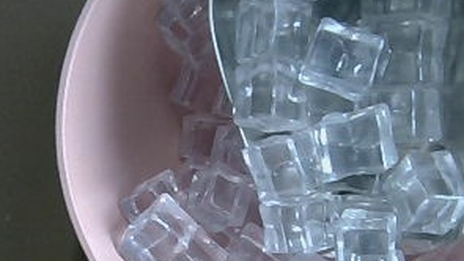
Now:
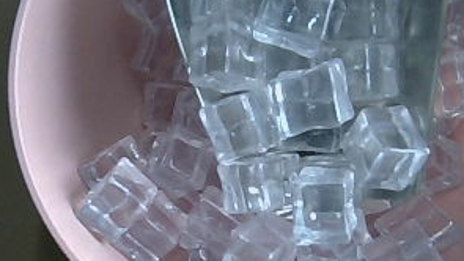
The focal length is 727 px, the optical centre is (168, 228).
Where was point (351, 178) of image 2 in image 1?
[394, 222]
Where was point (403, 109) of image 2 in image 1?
[447, 154]
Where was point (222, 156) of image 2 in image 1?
[264, 195]
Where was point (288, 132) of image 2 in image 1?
[332, 175]
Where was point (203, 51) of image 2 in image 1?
[248, 91]
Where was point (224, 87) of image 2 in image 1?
[268, 127]
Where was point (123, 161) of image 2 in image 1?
[164, 197]
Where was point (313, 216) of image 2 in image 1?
[354, 258]
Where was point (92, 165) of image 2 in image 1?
[131, 199]
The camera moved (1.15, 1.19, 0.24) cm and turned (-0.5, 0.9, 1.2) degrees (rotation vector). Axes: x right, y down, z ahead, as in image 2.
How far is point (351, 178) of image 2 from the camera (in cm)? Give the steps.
Match in image 1: (394, 222)
Lens distortion: small
With the camera's turn undone = (394, 222) rotated by (0.5, -0.9, -1.2) degrees = (381, 211)
Shift in y = 211 - 178 = 33 px
Pixels from centre = 211 - 228 = -17 px
Depth = (focal length * move down - pixels from centre * move ahead) / shift = (727 * 1.19 - (-17) * 0.24) / 33 = (865.13 - (-4.08)) / 33 = 869.21 / 33 = 26.3 cm
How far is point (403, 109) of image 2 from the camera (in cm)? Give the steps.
Match in image 1: (447, 154)
Lens distortion: small
With the camera's turn undone = (447, 154) rotated by (0.5, -0.9, -1.2) degrees = (433, 142)
Shift in y = 142 - 109 = 33 px
Pixels from centre = 142 - 228 = -86 px
Depth = (focal length * move down - pixels from centre * move ahead) / shift = (727 * 1.19 - (-86) * 0.24) / 33 = (865.13 - (-20.64)) / 33 = 885.77 / 33 = 26.8 cm
